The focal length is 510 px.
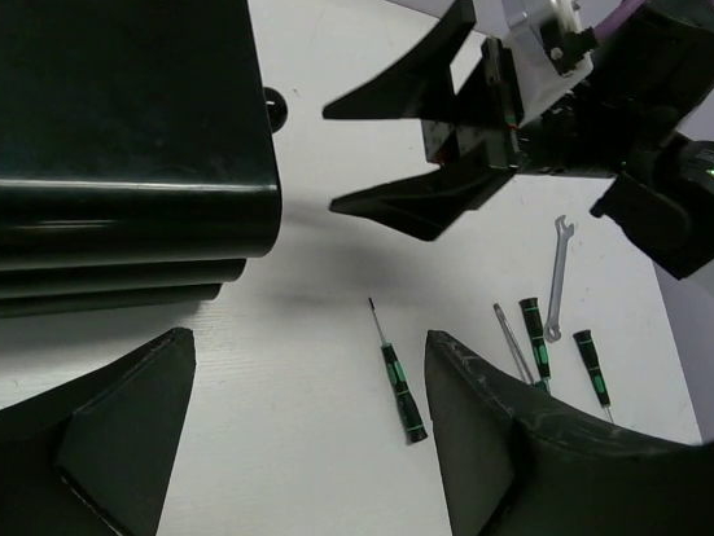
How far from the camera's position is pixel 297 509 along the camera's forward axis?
0.42m

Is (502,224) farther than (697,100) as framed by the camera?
Yes

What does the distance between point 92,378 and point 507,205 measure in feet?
2.07

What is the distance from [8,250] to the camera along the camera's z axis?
0.750 ft

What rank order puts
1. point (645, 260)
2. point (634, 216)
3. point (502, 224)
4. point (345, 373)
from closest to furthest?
point (634, 216) < point (345, 373) < point (502, 224) < point (645, 260)

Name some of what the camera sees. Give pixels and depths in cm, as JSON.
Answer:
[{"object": "cabinet", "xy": [90, 96], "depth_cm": 24.4}]

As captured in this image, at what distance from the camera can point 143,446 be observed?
0.11 metres

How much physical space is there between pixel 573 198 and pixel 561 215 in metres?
0.04

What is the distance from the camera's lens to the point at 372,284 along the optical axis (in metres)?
0.53

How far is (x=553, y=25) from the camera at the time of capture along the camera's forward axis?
24.7 centimetres

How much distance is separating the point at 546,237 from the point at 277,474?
1.544 feet

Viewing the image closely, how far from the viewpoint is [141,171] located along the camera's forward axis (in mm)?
247

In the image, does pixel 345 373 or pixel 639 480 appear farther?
pixel 345 373

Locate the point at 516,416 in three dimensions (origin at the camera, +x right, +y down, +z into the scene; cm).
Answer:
(2.6, 2.4, 8.4)

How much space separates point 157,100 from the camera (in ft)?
0.86

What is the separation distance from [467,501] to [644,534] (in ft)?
0.18

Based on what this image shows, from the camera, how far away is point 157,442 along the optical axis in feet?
0.38

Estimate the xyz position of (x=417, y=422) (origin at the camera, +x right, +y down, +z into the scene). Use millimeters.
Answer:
(58, 149, 489)
